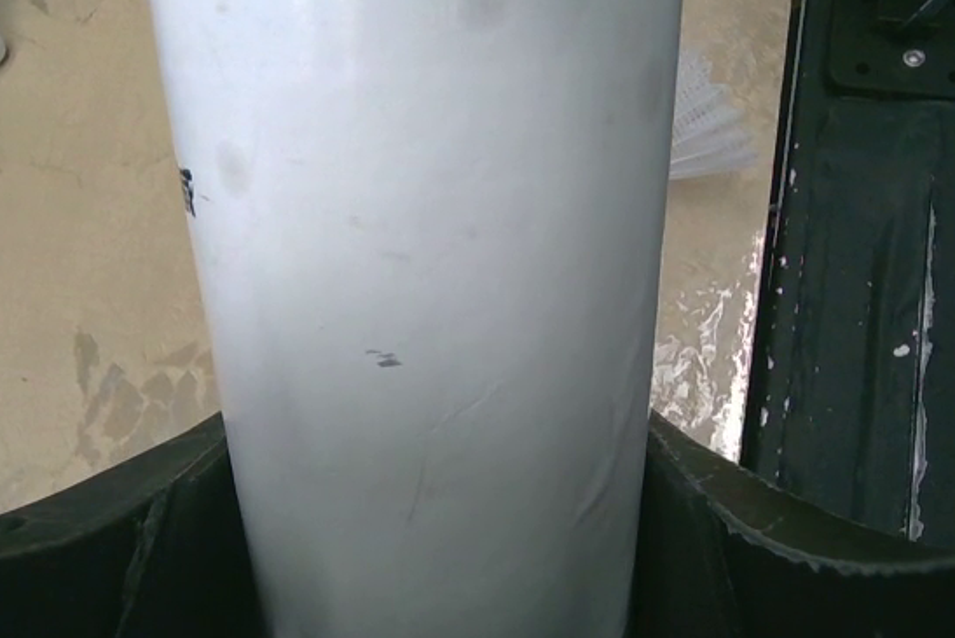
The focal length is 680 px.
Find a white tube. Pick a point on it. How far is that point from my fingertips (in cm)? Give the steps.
Where the fingertips would meet: pixel (451, 398), depth: about 14.8 cm
White tube: pixel (428, 263), depth: about 6.7 cm
Ahead = object depth - fingertip depth = 6.7 - 14.8 = -8.1 cm
Right of the fingertips: about 0.2 cm
Down from the fingertips: about -2.7 cm
Total distance = sqrt(ahead^2 + right^2 + down^2) = sqrt((-8.1)^2 + 0.2^2 + (-2.7)^2) = 8.5 cm
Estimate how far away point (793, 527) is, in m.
0.074
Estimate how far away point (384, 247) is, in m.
0.066
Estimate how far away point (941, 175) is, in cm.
30.7
